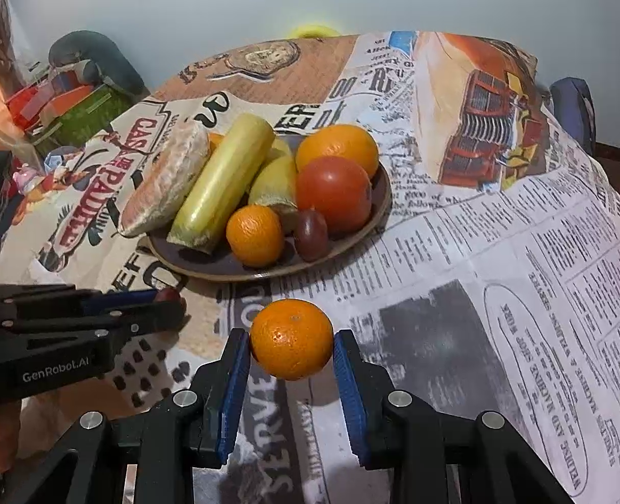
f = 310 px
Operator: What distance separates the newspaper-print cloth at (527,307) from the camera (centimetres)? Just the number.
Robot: 15.0
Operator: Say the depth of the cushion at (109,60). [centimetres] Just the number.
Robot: 107.4
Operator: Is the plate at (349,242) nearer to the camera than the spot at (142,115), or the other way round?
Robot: plate at (349,242)
